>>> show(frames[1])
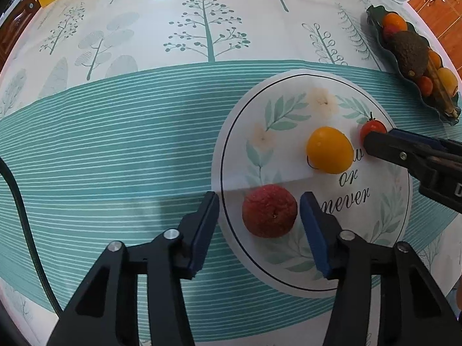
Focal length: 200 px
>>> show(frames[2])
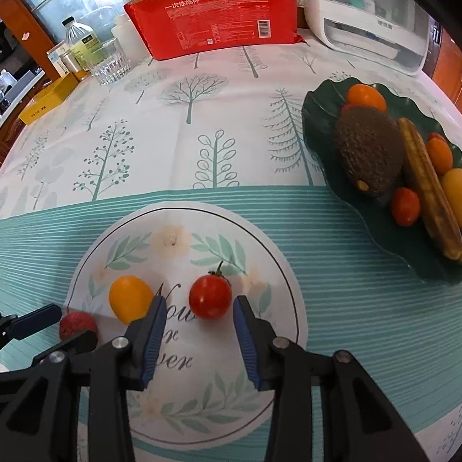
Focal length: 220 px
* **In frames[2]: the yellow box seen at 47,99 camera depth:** 35.0 centimeters
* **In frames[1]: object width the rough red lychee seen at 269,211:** 3.3 centimeters
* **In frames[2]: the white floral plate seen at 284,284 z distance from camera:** 13.8 centimeters
